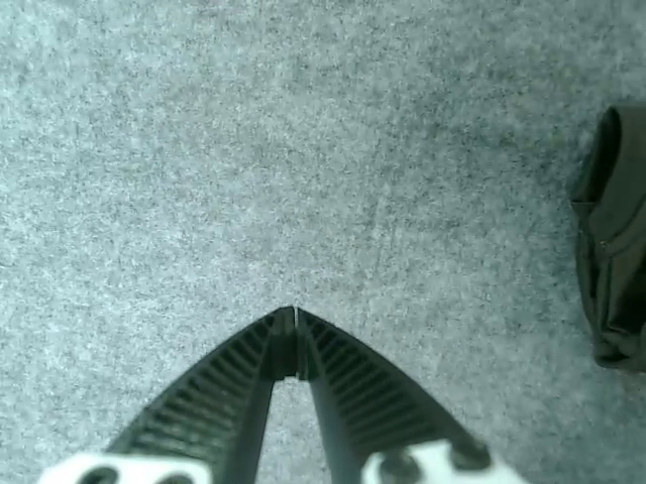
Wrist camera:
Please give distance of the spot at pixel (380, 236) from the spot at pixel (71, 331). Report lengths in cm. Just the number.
19.2
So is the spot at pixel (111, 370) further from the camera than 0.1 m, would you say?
yep
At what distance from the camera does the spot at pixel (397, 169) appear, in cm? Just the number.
24.2
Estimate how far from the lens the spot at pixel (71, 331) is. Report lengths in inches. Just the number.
10.8
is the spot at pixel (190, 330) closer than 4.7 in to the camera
nope
